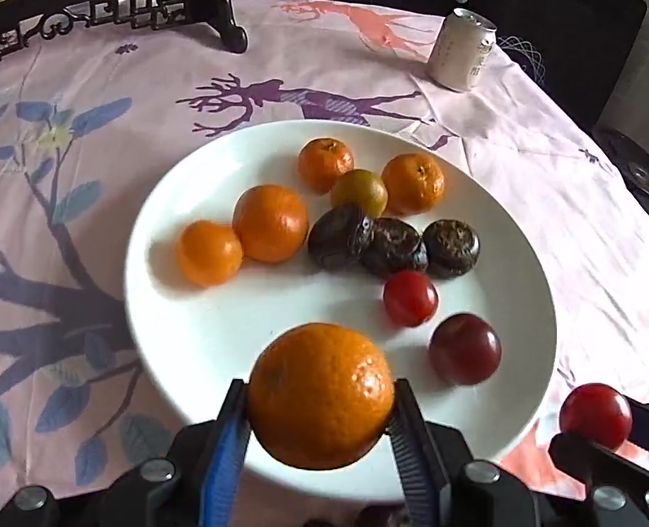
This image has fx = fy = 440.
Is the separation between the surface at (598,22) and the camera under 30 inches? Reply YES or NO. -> NO
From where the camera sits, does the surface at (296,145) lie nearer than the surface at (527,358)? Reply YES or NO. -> NO
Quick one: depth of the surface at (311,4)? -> The surface at (311,4) sits about 21.8 inches away.
